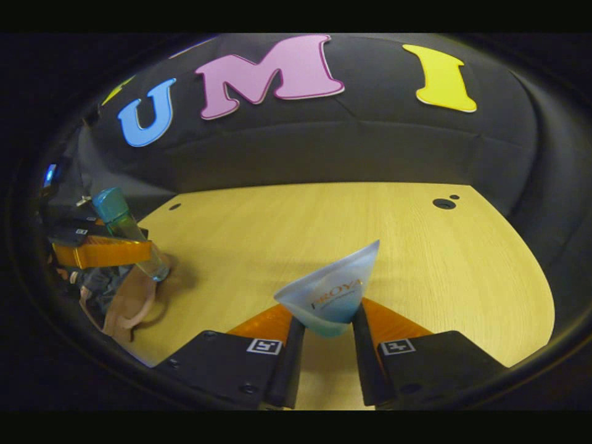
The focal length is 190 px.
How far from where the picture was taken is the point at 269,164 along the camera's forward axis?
51.9cm

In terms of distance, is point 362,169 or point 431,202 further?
point 362,169

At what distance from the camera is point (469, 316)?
0.368 ft

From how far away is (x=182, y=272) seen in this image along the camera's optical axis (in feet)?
0.99

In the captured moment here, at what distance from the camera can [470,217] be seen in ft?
0.86

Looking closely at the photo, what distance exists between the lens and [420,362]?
38mm

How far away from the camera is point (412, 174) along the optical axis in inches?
17.00

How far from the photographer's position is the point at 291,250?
0.30 m

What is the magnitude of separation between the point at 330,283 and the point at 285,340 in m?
0.04

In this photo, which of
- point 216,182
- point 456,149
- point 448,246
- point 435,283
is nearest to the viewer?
point 435,283

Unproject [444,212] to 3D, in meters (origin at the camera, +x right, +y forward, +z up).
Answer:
(0.303, 0.295, 0.031)

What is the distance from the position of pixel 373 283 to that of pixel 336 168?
0.38m

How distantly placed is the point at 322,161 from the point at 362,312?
1.489 feet

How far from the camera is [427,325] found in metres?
0.13

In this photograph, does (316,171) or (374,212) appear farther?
(316,171)

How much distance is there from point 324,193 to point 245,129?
30.2 cm

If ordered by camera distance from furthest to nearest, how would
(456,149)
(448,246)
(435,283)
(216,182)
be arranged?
(216,182), (456,149), (448,246), (435,283)

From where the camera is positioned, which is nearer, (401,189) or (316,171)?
(401,189)

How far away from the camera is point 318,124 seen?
1.286 ft

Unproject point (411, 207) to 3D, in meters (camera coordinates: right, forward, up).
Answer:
(0.234, 0.329, 0.039)

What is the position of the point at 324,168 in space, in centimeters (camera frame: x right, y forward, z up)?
(7.3, 49.6, 16.9)

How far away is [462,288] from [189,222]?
2.071 ft

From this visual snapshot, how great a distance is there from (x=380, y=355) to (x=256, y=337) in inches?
2.52
